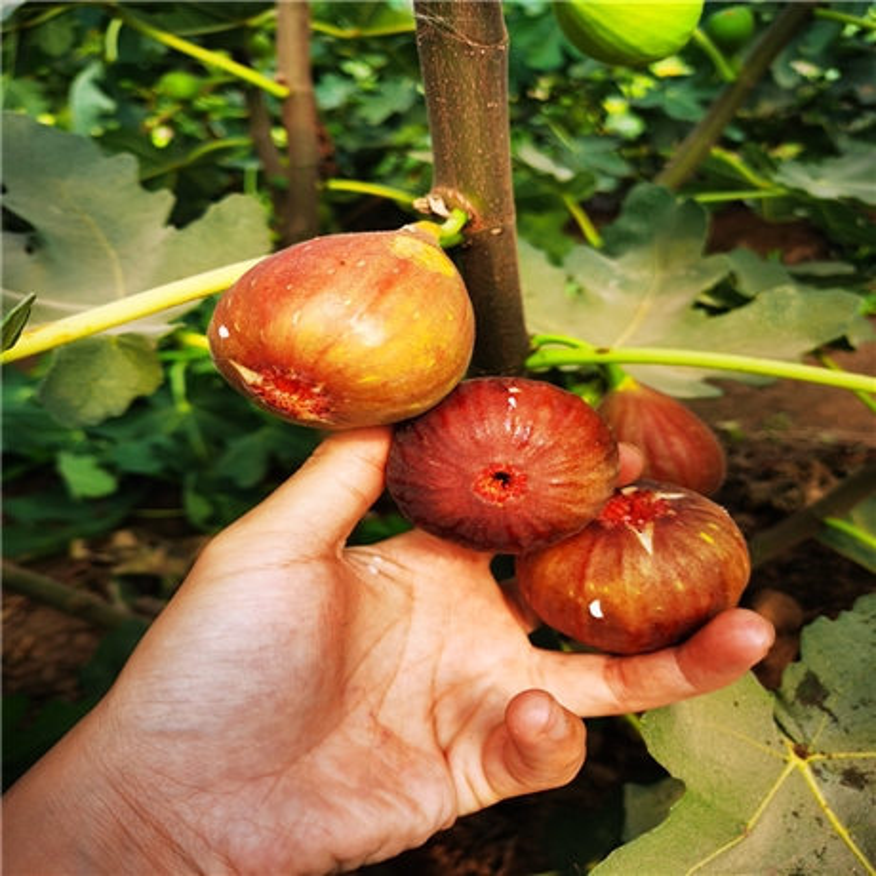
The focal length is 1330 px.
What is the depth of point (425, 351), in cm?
31.3
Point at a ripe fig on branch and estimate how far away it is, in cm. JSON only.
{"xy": [347, 330], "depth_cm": 30.8}
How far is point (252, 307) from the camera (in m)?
0.315
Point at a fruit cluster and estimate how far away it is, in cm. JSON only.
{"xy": [490, 437], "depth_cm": 33.8}
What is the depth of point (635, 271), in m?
0.433
